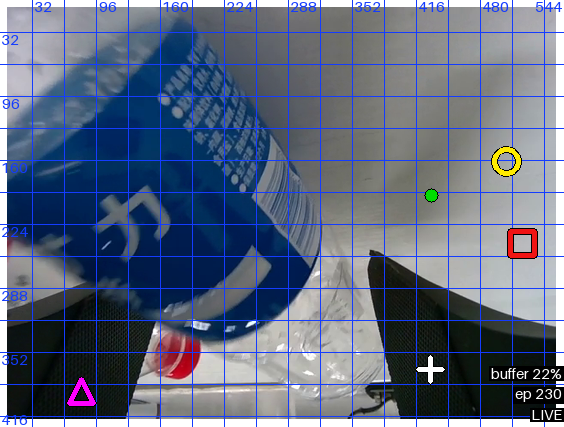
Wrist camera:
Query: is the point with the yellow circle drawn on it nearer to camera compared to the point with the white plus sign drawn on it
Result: nope
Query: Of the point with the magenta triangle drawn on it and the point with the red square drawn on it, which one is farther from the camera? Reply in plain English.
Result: Measured from the camera, the farther of the point with the red square drawn on it and the point with the magenta triangle drawn on it is the point with the red square drawn on it.
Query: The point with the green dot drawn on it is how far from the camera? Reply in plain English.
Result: From where the picture was taken, the point with the green dot drawn on it is about 5.6in away.
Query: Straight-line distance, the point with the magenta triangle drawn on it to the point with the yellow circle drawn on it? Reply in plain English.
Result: The Euclidean distance from the point with the magenta triangle drawn on it to the point with the yellow circle drawn on it measures 6.2in.
